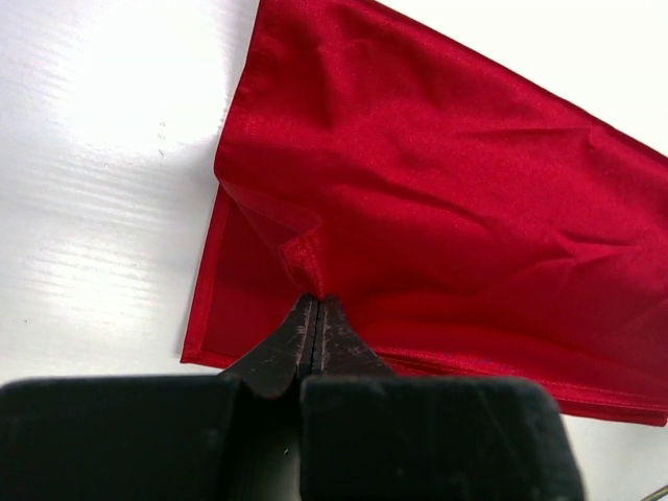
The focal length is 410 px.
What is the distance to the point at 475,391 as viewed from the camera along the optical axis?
0.108 ft

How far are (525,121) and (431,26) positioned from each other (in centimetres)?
9.1

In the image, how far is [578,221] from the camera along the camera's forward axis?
0.30 metres

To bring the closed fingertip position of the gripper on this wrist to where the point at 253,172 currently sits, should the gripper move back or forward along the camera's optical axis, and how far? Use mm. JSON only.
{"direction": "forward", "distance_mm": 76}

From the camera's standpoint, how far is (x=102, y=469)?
1.16 inches

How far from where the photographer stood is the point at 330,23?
0.729 ft

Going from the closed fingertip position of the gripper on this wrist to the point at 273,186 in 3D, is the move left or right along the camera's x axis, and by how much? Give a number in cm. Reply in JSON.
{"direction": "left", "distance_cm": 3.0}

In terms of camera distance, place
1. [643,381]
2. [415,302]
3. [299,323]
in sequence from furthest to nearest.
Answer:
[643,381] → [415,302] → [299,323]

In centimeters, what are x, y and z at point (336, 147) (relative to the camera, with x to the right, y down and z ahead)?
(0.0, -6.3, 23.6)

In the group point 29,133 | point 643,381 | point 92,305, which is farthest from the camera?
point 643,381

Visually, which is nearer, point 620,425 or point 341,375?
point 341,375

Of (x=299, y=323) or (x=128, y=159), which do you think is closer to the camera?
(x=299, y=323)

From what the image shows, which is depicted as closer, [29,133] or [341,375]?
[341,375]

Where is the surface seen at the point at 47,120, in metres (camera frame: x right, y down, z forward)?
(-0.139, -0.065, 0.193)

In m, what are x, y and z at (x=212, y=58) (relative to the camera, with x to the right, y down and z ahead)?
(-0.064, -0.102, 0.209)

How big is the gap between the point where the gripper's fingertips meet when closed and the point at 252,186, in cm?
10.4

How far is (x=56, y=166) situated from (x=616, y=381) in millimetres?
443

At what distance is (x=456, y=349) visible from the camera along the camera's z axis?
0.977 feet

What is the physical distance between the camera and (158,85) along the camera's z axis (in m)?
0.20

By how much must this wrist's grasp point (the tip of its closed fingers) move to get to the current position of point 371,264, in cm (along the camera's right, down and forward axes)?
(2.7, -1.1, 10.0)

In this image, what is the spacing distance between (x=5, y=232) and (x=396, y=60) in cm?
22.7

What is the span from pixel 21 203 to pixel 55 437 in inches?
8.55

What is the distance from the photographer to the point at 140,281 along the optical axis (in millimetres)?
223

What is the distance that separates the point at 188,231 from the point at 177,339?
6.4 centimetres

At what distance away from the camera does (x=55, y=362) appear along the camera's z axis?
219mm

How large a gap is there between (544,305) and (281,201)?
215 millimetres

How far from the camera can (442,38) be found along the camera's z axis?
24.2 centimetres
